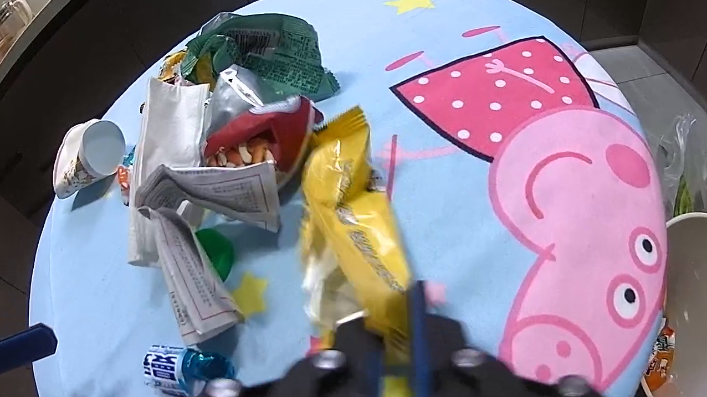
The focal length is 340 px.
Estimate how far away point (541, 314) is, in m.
0.124
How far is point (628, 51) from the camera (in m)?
1.059
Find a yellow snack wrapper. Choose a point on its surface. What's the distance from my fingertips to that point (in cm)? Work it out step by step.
Where the fingertips would meet: pixel (402, 300), depth ≈ 12.9 cm
Yellow snack wrapper: pixel (350, 221), depth ≈ 14.1 cm
Ahead = object depth − fingertip depth = 14.1 − 12.9 = 1.2 cm
Right of the fingertips ≈ -2.2 cm
Down from the fingertips ≈ -3.0 cm
Distance = √(ahead² + right² + down²) = √(1.2² + (-2.2)² + (-3.0)²) = 3.9 cm
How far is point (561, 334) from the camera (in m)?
0.118
